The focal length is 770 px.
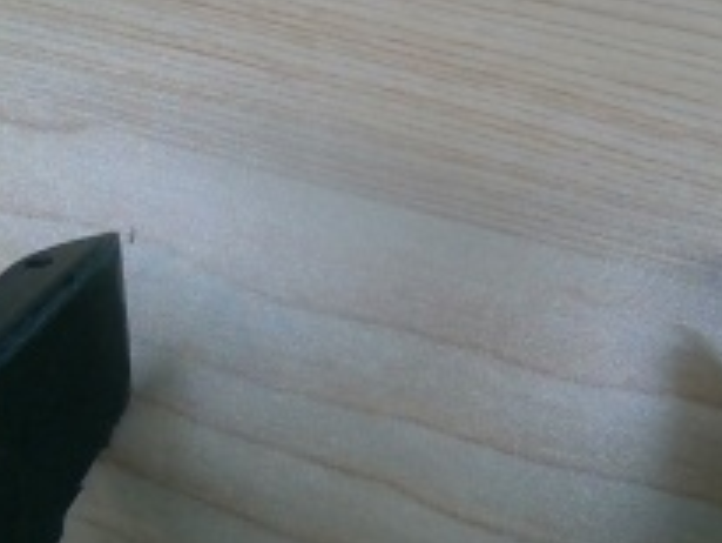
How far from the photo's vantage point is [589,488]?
0.314 ft

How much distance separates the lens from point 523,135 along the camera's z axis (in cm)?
12.0

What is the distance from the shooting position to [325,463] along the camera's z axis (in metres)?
0.097

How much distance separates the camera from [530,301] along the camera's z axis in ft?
0.351

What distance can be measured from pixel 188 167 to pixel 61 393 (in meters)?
0.051

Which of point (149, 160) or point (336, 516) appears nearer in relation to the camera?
point (336, 516)

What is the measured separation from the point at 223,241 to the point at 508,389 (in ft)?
0.148

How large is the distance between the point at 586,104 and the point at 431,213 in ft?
0.108

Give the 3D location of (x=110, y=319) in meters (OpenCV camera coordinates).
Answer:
(-0.028, 0.005, 0.086)

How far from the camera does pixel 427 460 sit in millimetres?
98

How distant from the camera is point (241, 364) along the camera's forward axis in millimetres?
103

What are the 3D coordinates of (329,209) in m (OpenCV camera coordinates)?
(-0.005, -0.009, 0.114)

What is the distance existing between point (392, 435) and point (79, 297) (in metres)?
0.043

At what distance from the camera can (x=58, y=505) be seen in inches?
2.89

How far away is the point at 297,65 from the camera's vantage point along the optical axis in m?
0.126

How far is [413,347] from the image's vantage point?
104 millimetres

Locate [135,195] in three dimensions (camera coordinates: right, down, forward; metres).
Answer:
(-0.034, -0.011, 0.115)

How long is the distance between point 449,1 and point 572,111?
0.030m

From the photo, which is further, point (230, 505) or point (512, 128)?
point (512, 128)

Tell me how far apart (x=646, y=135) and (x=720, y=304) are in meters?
0.030

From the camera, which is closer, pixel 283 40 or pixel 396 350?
pixel 396 350
